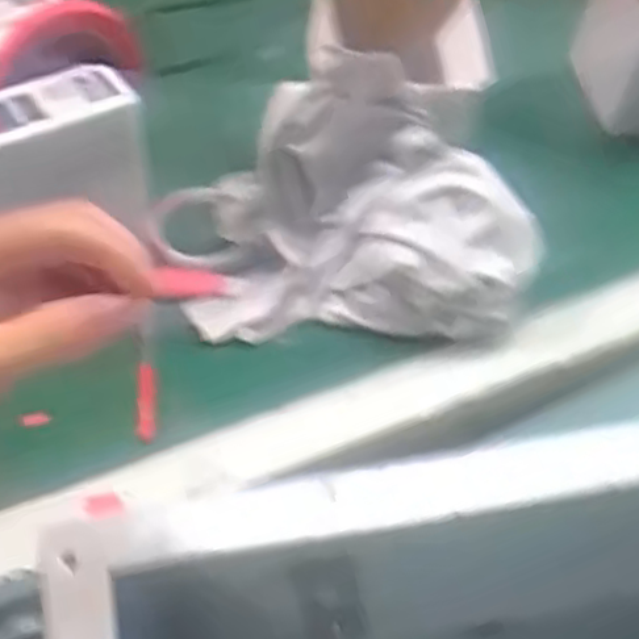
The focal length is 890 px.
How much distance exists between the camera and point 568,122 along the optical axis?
2.332 ft

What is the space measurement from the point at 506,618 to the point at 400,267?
30.9 cm

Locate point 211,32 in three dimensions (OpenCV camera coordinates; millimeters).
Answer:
(-108, -286, 890)

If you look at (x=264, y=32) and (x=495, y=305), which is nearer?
(x=495, y=305)

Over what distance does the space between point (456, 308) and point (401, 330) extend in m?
0.05

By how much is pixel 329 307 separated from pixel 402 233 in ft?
0.26

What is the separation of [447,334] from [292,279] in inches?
4.77

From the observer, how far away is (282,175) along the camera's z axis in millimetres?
683

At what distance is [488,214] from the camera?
621 millimetres

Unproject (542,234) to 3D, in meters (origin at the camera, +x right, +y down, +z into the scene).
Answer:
(0.184, -0.070, 0.749)

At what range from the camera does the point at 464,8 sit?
756 millimetres

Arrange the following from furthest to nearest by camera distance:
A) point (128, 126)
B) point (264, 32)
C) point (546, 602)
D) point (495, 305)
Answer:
point (264, 32) → point (128, 126) → point (495, 305) → point (546, 602)

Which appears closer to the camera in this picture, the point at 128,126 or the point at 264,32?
the point at 128,126

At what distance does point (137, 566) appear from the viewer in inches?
8.60

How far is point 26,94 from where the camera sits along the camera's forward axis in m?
0.60

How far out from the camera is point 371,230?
64.9 centimetres

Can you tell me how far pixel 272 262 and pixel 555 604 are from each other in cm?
36.6

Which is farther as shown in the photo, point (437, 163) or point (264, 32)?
point (264, 32)

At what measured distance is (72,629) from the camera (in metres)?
0.20

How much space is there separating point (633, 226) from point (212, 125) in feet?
1.31

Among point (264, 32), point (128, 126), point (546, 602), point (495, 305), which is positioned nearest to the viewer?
point (546, 602)

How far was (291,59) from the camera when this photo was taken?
862mm

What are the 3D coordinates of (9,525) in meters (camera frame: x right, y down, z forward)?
(-0.189, 0.125, 0.531)
